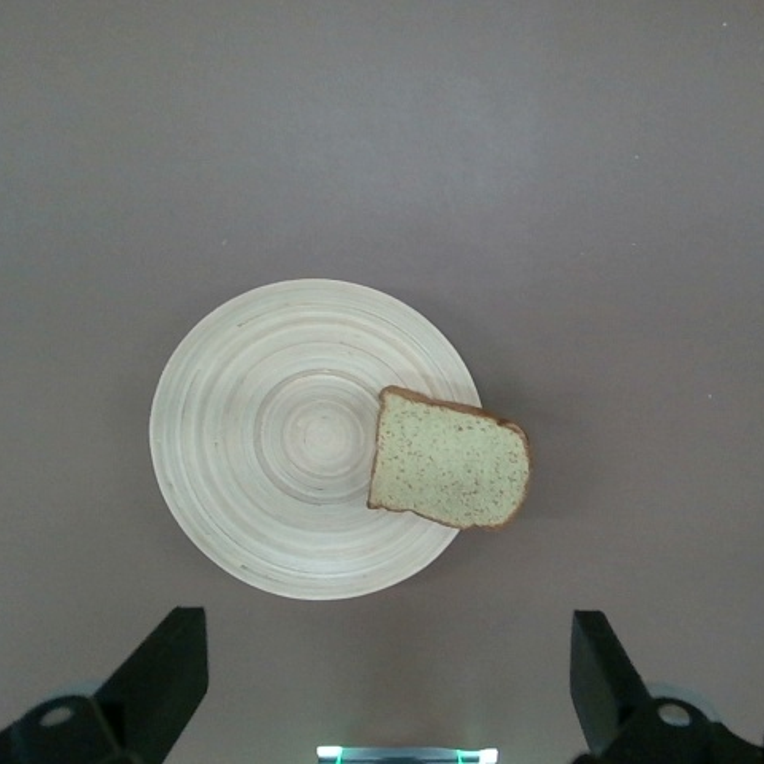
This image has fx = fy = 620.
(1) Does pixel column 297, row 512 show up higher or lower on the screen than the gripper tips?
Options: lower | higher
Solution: higher
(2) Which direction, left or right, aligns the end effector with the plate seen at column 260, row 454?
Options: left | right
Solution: left
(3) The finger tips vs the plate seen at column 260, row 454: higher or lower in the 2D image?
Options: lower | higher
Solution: lower
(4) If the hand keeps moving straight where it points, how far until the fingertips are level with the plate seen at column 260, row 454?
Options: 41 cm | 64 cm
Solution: 41 cm
